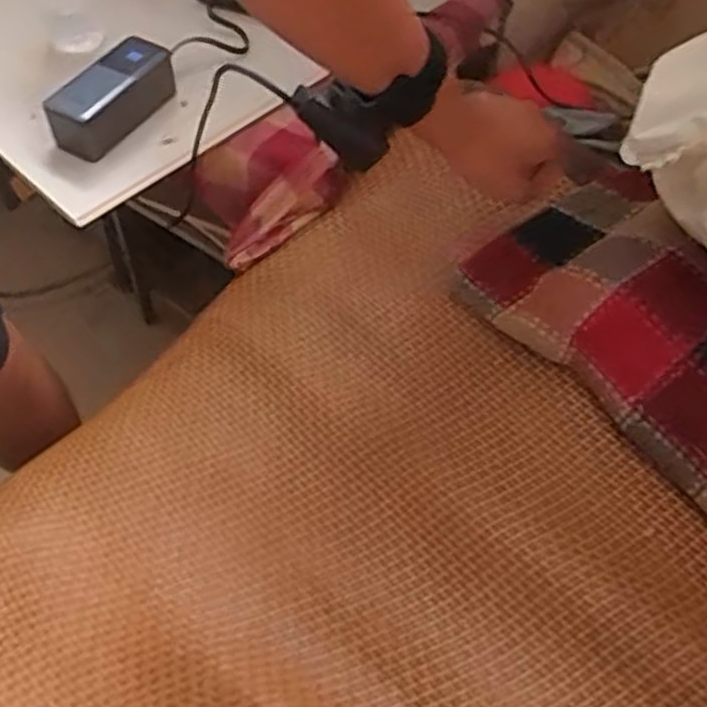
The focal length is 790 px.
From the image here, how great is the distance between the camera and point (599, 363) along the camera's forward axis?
23.57 inches

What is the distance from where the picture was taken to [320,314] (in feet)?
2.265

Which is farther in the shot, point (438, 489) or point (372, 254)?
point (372, 254)

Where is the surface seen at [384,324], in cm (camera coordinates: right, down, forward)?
(2.6, -2.5, 67.8)

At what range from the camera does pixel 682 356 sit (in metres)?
0.567

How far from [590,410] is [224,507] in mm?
287

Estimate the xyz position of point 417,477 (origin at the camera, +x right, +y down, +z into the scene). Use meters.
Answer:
(0.047, 0.091, 0.591)

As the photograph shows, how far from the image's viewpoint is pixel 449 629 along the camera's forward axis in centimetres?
53.8

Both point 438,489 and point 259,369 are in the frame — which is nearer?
point 438,489

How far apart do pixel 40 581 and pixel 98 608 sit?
5.0 centimetres

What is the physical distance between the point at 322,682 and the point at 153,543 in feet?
0.526

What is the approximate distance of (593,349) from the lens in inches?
23.65

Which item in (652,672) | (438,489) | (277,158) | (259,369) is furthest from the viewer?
(277,158)

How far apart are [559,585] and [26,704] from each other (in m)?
0.359

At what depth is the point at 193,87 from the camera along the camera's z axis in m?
0.778

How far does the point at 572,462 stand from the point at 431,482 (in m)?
0.107

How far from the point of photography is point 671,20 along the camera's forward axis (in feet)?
2.551

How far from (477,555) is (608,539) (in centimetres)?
9.3

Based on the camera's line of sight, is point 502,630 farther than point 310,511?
No

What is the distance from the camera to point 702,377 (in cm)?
56.2

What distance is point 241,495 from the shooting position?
1.990ft

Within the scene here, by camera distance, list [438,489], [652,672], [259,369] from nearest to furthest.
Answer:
1. [652,672]
2. [438,489]
3. [259,369]

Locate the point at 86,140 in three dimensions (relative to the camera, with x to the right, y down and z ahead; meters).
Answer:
(-0.250, -0.199, 0.724)
